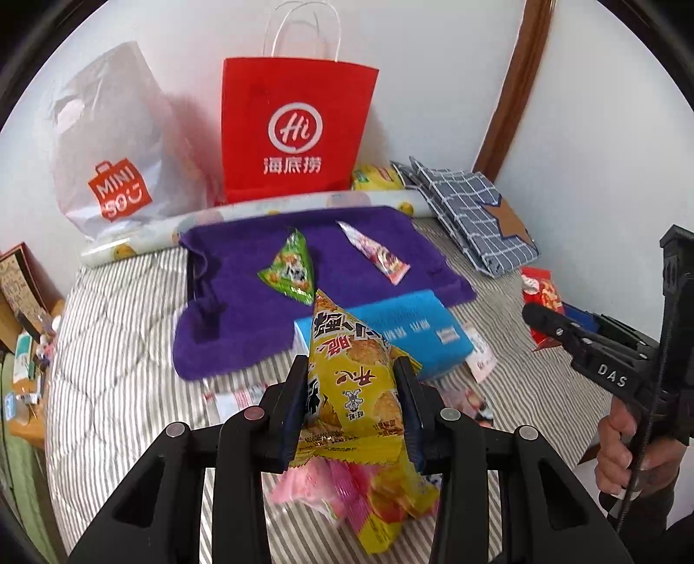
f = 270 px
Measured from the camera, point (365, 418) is 8.4 centimeters away.
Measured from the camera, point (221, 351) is 21.9 centimeters away.
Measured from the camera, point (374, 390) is 9.0 centimeters away.
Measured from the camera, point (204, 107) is 32.7 centimeters away.
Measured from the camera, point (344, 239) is 41.0 centimeters away.
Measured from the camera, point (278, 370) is 25.4 centimeters away.
